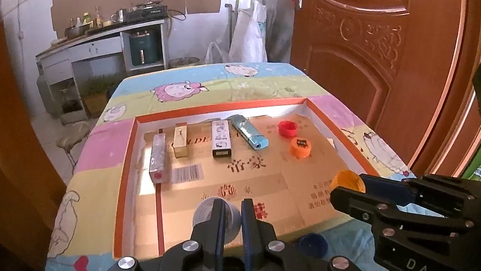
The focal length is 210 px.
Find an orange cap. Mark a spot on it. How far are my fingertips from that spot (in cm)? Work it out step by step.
Where the fingertips would meet: pixel (234, 205), depth ~ 13.1 cm
Orange cap: pixel (301, 147), depth ~ 27.1 cm
Forward = object depth - fingertip depth = 27.1 - 13.1 = 14.0 cm
Right of the fingertips ~ 9.0 cm
Down from the fingertips ~ -3.9 cm
Distance = sqrt(forward**2 + right**2 + down**2) = sqrt(14.0**2 + 9.0**2 + (-3.9)**2) = 17.1 cm
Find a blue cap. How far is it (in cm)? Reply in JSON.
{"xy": [312, 244], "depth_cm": 18.0}
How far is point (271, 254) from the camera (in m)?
0.075
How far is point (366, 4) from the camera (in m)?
0.465
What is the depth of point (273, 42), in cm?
151.3
